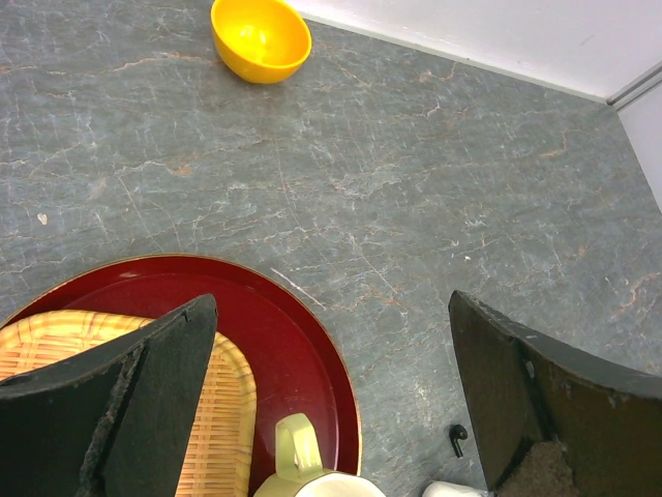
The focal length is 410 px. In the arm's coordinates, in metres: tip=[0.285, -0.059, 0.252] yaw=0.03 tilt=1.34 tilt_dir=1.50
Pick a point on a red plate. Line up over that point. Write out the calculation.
Red plate: at (288, 349)
Spot straight below the gripper: (237, 378)
Error right in the picture ~ 0.047 m
Error up in the picture ~ 0.032 m
Picture right, in the arm's axes = (cos(yaw), sin(yaw)) = (cos(0.03), sin(0.03)) = (1.000, 0.030)
Picture up, in the arm's axes = (-sin(yaw), cos(yaw)) = (-0.030, 1.000)
Move = error right * picture right + error up * picture up = 0.047 * (1.000, 0.030) + 0.032 * (-0.030, 1.000) = (0.046, 0.033) m
Target = tip + move = (0.285, -0.059) + (0.046, 0.033) = (0.331, -0.026) m
Length of the move = sqrt(0.046**2 + 0.033**2) = 0.057 m
Lined up before moving (within 0.02 m)? 0.057 >= 0.02, so no
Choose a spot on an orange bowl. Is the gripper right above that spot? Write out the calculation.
Orange bowl: at (263, 40)
Spot straight below the gripper: (237, 378)
Error right in the picture ~ -0.009 m, ignoring height (the point only appears right of the landing spot because of the viewpoint)
Error up in the picture ~ 0.385 m
Picture right, in the arm's axes = (cos(yaw), sin(yaw)) = (cos(0.03), sin(0.03)) = (1.000, 0.030)
Picture up, in the arm's axes = (-sin(yaw), cos(yaw)) = (-0.030, 1.000)
Move = error right * picture right + error up * picture up = -0.009 * (1.000, 0.030) + 0.385 * (-0.030, 1.000) = (-0.021, 0.385) m
Target = tip + move = (0.285, -0.059) + (-0.021, 0.385) = (0.264, 0.326) m
Length of the move = sqrt((-0.021)**2 + 0.385**2) = 0.386 m
Lined up (within 0.02 m)? 0.386 >= 0.02, so no
